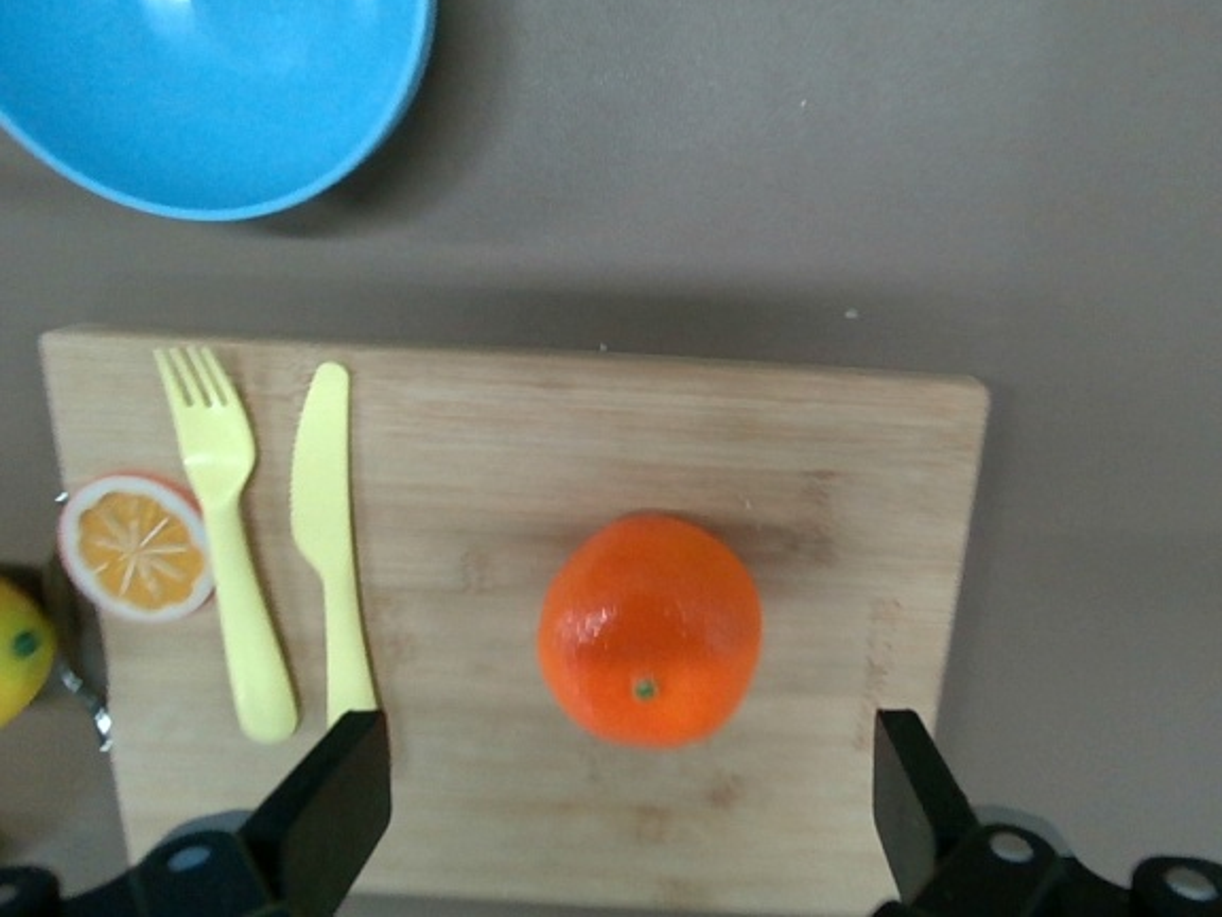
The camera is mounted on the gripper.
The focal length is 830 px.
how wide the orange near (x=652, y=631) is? The breadth of the orange near (x=652, y=631) is about 7.2 centimeters.
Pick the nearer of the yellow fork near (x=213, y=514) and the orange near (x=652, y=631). Comparing how far the yellow fork near (x=213, y=514) and the orange near (x=652, y=631) are from the camera, the nearer is the orange.
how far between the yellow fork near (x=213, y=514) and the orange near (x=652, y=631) The distance of the yellow fork near (x=213, y=514) from the orange near (x=652, y=631) is about 16.5 centimeters.
